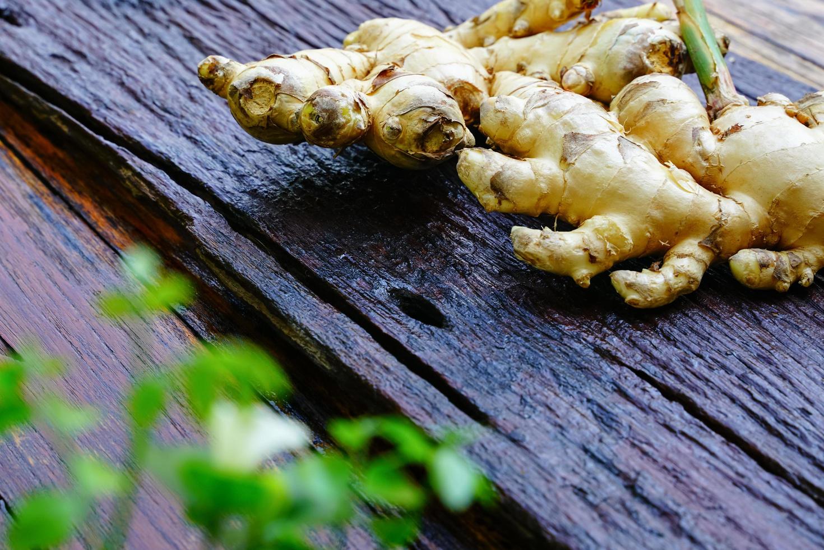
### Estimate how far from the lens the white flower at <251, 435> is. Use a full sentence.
The camera sees the white flower at <251, 435> at a depth of 22.8cm.

